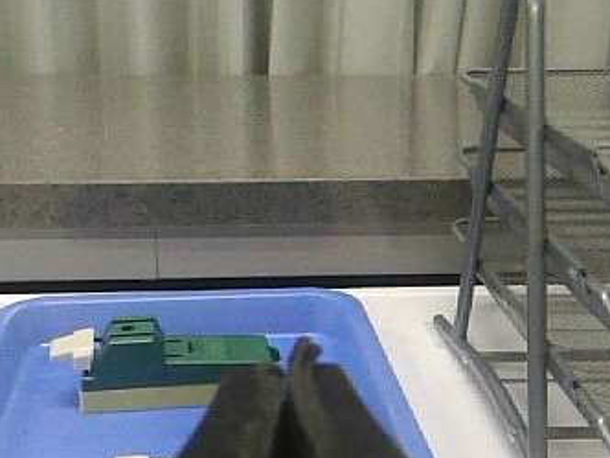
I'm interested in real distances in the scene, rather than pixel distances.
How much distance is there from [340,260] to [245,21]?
1.931 ft

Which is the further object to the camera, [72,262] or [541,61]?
[72,262]

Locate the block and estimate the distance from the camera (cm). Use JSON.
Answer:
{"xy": [171, 366], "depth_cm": 54.9}

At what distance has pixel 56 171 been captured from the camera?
0.752 meters

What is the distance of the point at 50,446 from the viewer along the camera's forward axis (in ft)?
1.696

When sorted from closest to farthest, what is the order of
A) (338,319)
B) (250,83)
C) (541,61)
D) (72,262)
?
1. (541,61)
2. (338,319)
3. (72,262)
4. (250,83)

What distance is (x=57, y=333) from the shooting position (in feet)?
2.103

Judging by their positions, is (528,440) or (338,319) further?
(338,319)

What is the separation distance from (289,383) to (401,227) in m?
0.646

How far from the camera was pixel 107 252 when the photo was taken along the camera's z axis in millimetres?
747

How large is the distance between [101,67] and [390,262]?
2.202ft

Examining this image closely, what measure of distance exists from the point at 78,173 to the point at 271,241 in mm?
171

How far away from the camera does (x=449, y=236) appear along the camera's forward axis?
76.2cm

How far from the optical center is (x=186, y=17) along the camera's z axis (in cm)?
127.1

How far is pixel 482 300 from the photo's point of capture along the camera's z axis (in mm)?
700

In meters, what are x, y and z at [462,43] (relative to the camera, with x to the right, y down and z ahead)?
(0.222, -0.263, 1.281)

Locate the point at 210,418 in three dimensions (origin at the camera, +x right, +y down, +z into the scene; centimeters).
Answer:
(-1.1, 2.2, 10.6)

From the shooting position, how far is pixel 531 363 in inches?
18.92
